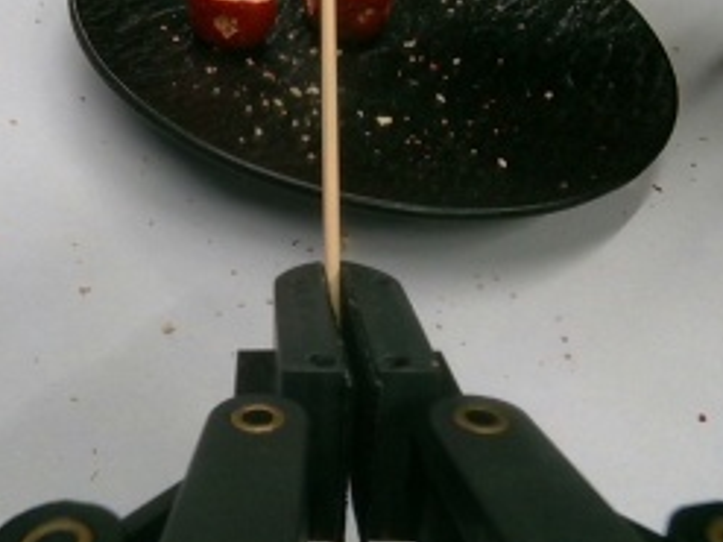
The z-distance from the camera to the black plate at (528,106) is 0.224m.
The distance between the lens and point (185,101) is 0.177m.
Seen from the camera, point (499,367) lies at a depth of 0.166m.
The straight-line distance between point (80,355) and the black plate at (528,106) is 0.165m.
Between point (185,101) and point (139,314), the distance is 0.066m.
From where the picture was taken, point (139,314) is about 0.150m away.
Relative to the camera, point (341,36) sits at a depth of 0.226m.
Straight-line distance, point (499,367) to point (341,36): 0.129m.
